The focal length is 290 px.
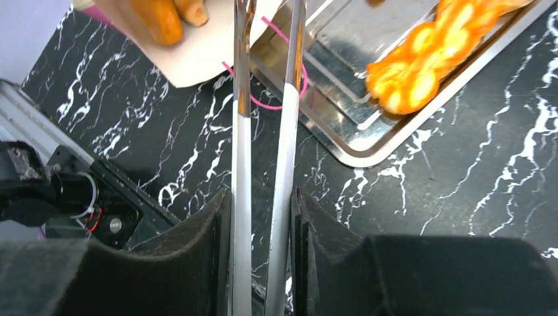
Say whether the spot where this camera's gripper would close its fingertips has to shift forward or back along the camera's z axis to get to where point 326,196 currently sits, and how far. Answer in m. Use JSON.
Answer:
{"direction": "forward", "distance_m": 0.178}

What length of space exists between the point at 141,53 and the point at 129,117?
10.2 cm

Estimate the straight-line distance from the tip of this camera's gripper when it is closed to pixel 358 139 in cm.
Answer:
20.6

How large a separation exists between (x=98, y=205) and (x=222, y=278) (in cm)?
37.1

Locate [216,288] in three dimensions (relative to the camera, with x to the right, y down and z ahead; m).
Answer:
(-0.022, 0.045, 0.101)

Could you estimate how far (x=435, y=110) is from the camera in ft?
1.008

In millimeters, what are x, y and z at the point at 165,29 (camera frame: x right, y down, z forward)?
(-134, -155, 333)

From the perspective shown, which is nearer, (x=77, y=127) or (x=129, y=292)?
(x=129, y=292)

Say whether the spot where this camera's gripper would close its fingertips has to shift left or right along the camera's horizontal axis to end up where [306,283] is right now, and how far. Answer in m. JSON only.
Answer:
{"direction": "right", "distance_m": 0.017}

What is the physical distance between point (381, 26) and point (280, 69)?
131 millimetres

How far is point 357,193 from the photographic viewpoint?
31.8 cm

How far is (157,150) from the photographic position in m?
0.401

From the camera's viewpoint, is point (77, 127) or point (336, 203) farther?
point (77, 127)

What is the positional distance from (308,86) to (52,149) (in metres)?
0.428

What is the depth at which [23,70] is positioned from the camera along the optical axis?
0.512 m

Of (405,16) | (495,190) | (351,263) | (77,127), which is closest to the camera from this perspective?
(351,263)

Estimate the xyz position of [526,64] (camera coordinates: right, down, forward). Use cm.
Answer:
(25.7, -10.0, 29.3)

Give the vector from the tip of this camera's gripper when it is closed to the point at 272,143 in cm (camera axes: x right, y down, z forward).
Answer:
(-0.1, -3.9, 20.6)

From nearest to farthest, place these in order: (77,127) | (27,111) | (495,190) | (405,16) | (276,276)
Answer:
(276,276)
(495,190)
(405,16)
(77,127)
(27,111)

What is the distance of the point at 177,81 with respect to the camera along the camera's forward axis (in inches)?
13.30

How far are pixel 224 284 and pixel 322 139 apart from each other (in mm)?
244

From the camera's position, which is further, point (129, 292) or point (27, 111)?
point (27, 111)

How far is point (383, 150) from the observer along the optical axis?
31.1 centimetres

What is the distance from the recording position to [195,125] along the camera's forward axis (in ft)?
1.280

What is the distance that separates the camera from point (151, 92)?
421 millimetres

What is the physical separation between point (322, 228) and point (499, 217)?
279mm

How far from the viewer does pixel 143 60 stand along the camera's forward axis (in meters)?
0.435
